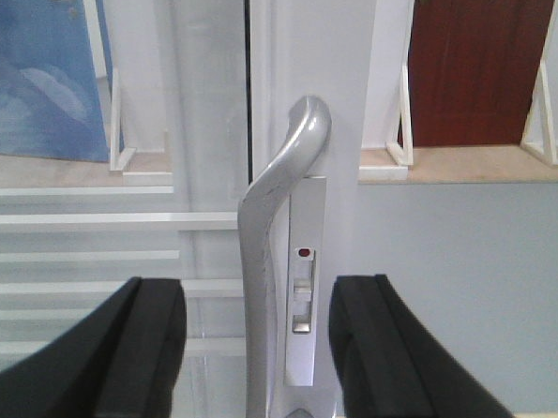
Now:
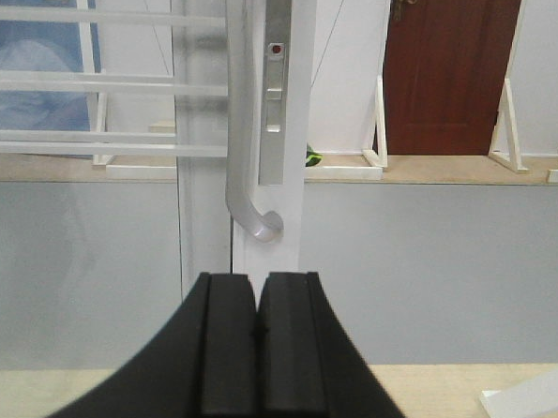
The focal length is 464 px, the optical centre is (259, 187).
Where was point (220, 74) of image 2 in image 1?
[235, 272]
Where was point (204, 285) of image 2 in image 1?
on the gripper
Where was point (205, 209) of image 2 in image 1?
[222, 403]
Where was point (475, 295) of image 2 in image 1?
[510, 324]
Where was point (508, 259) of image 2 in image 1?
[545, 276]
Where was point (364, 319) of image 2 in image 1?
hidden
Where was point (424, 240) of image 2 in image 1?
[454, 254]
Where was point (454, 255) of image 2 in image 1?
[487, 273]
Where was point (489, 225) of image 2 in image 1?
[523, 233]
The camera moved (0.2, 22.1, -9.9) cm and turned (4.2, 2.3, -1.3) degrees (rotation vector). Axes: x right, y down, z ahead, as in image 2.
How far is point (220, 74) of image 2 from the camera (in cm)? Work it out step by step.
Same point in image 1: (235, 272)
Lens distortion: small
With the camera's turn undone = (235, 272) rotated by (-4.2, -2.3, 1.3) degrees = (213, 307)
Shift in y = 307 - 74 = 233 px
Pixels from centre = 307 - 187 = 120 px
Depth = (focal length * move down - pixels from centre * move ahead) / shift = (464 * 22.1 - 120 * (-9.9)) / 233 = (10254.4 - (-1188)) / 233 = 11442.4 / 233 = 49.1 cm
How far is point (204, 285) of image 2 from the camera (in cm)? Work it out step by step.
Same point in image 1: it moves with the camera, so can't triangulate
Depth by eye ~ 10.5 cm
